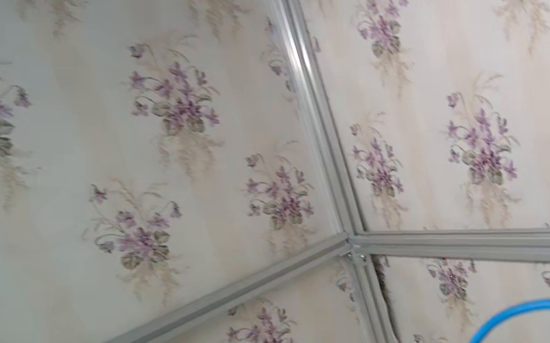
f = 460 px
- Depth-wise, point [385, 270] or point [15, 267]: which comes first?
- Point [15, 267].
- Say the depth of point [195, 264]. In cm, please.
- ~77.8 centimeters.
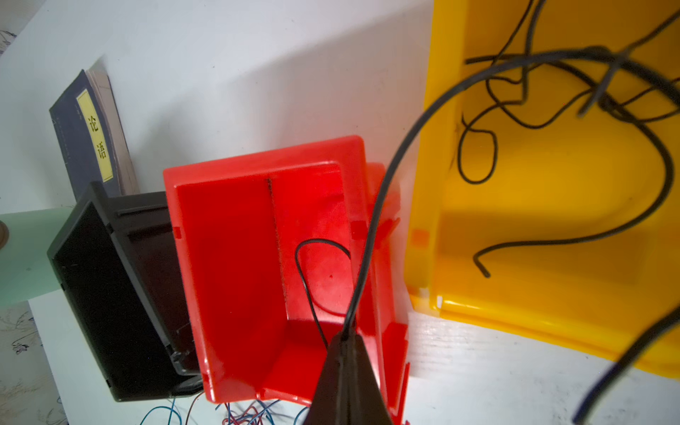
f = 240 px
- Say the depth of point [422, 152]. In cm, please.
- ~8.5 centimeters.
